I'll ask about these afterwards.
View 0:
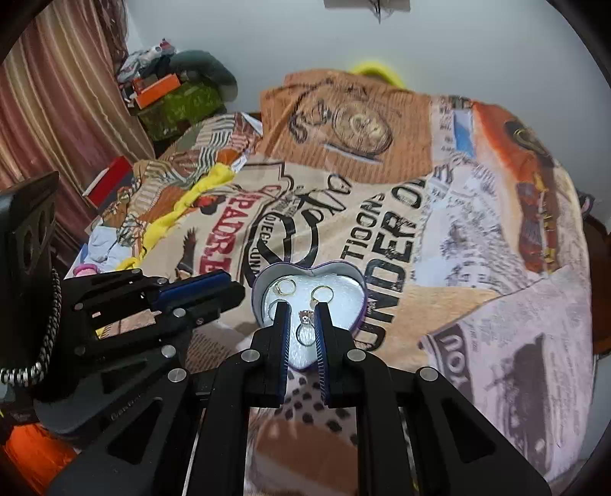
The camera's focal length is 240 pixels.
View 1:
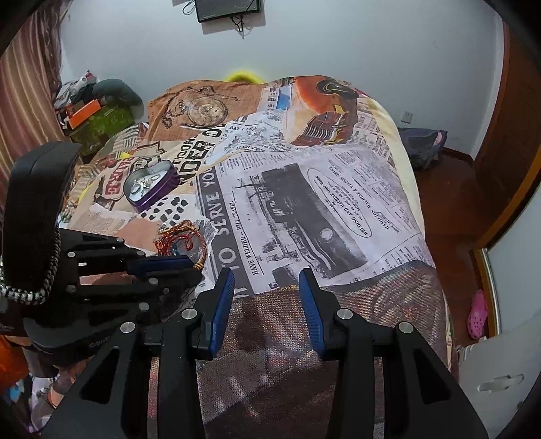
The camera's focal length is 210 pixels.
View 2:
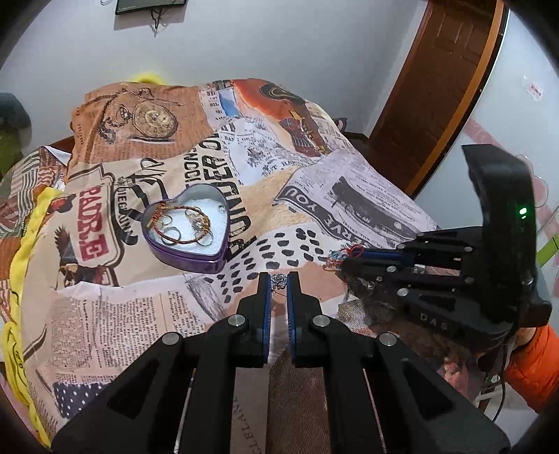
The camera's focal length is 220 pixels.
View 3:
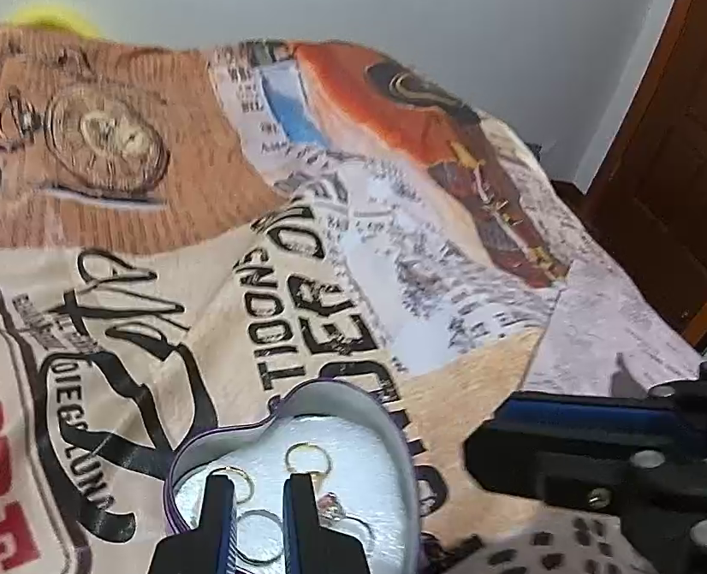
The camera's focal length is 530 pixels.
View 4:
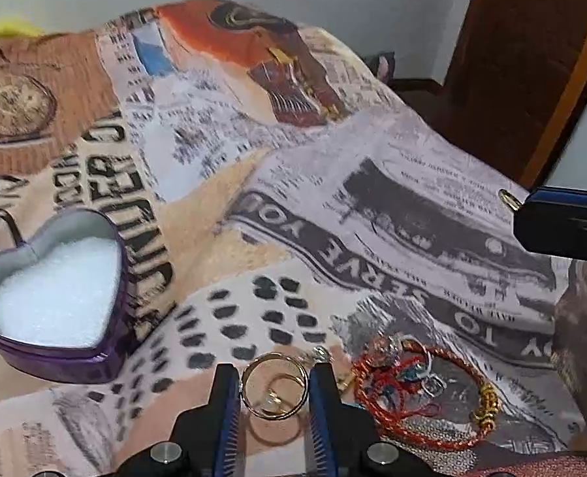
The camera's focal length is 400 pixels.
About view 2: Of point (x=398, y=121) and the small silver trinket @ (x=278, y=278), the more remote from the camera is point (x=398, y=121).
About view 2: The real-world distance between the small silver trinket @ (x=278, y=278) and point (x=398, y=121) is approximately 211.1 cm.
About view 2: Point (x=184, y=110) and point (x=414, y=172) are 185.0 cm apart.
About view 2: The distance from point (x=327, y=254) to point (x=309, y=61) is 158.7 cm.
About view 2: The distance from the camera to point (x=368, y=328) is 15.1 cm.
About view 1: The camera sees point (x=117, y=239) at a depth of 15.2 cm.
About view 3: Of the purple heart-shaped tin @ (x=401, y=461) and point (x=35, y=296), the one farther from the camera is point (x=35, y=296).
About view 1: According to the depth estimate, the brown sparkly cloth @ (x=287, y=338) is 13.6 cm from the camera.
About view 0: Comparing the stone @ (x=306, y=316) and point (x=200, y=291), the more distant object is the stone @ (x=306, y=316).
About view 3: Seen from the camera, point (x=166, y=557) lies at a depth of 8.2 cm.
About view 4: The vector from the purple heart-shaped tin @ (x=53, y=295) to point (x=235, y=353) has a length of 11.2 cm.
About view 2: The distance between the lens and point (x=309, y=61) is 122.0 cm.
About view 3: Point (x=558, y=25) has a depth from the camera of 160.7 cm.
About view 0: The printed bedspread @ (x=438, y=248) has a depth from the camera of 21.8 cm.
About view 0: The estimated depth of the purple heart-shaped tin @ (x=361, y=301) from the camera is 18.5 cm.
